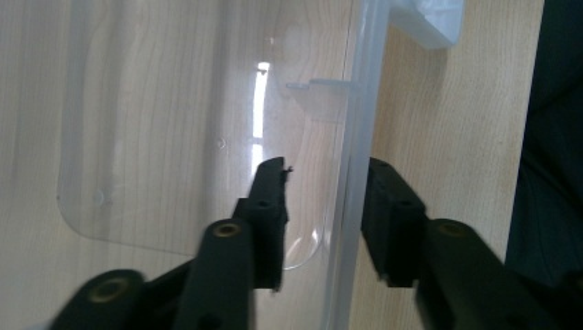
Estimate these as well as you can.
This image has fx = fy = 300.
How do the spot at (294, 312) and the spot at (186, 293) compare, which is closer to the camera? The closer one is the spot at (186, 293).
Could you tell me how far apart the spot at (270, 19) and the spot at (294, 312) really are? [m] Looks like 0.175 meters.
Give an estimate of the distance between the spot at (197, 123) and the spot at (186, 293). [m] Somewhere around 0.141 meters.
